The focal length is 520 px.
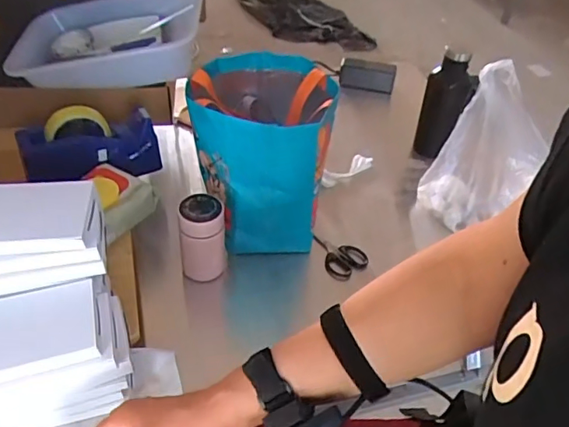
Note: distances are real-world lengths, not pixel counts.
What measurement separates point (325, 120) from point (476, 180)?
13.15 inches

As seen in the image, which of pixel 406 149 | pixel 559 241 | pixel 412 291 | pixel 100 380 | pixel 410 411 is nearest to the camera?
pixel 559 241

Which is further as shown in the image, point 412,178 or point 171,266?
point 412,178

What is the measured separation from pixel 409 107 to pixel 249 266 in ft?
2.29

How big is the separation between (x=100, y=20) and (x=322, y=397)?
998mm

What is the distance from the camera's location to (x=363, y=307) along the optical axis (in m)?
0.42

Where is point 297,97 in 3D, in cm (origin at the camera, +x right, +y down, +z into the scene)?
(2.0, -17.4, 77.4)

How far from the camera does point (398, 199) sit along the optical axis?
38.58 inches

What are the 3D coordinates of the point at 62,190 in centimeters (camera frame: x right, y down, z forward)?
(-24.8, -2.6, 57.5)

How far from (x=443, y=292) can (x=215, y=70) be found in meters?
0.57

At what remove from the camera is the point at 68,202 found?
587 mm

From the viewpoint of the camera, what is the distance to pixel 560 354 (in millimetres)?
236

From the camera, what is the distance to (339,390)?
0.42 meters

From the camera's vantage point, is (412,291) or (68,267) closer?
(412,291)

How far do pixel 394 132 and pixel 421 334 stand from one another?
977 millimetres

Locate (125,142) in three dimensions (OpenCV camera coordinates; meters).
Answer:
(-0.258, -0.115, 0.838)

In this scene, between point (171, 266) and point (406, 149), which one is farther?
point (406, 149)

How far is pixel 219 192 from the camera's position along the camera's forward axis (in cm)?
79.5

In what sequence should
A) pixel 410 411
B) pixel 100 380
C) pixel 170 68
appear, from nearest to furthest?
pixel 100 380 → pixel 410 411 → pixel 170 68

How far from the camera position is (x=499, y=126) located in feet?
2.77

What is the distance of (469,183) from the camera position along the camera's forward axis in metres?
0.89

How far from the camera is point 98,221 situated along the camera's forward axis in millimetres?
567

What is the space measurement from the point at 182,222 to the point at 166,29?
50.8cm
